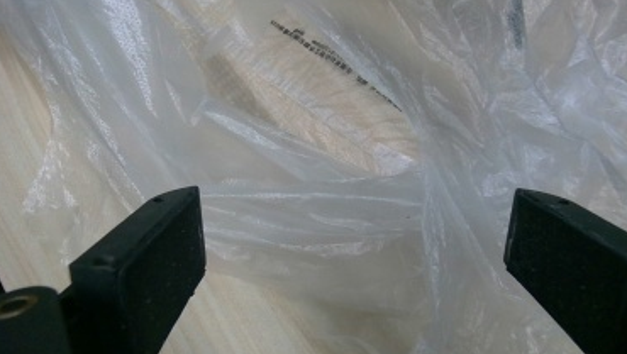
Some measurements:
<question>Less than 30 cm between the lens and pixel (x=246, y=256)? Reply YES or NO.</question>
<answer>YES</answer>
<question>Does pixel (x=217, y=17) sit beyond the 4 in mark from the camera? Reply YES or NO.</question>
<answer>YES</answer>
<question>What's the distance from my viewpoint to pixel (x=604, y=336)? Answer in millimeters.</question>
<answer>66 mm</answer>
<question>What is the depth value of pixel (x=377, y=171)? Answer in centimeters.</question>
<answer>18.1 cm</answer>
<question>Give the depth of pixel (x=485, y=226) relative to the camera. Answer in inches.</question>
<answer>6.8 in</answer>
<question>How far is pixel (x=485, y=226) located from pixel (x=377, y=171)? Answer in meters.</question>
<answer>0.058 m</answer>
